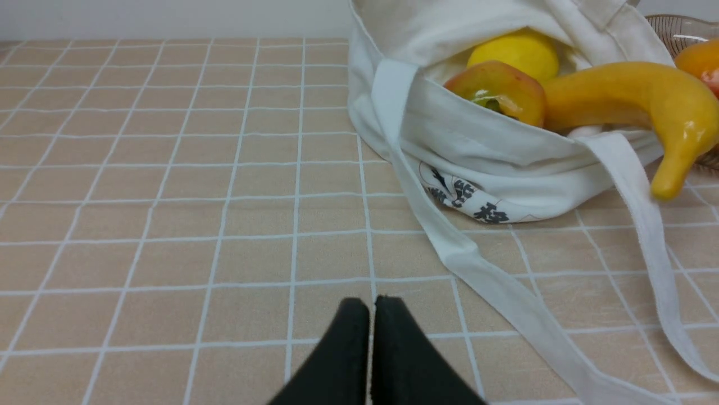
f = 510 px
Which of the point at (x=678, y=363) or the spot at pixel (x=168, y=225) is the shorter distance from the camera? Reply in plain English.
The point at (x=678, y=363) and the spot at pixel (x=168, y=225) differ in depth, and the closer of them is the point at (x=678, y=363).
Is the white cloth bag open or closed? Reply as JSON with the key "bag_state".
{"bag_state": "open"}
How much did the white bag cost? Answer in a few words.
The photo can't show that.
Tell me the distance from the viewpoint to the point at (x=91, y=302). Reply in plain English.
The point at (x=91, y=302) lies at roughly 27.7cm from the camera.
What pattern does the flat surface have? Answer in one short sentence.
It has a grid of pale lines on a tan background.
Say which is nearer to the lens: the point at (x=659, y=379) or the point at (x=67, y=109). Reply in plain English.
Of the point at (x=67, y=109) and the point at (x=659, y=379), the one nearer the lens is the point at (x=659, y=379).
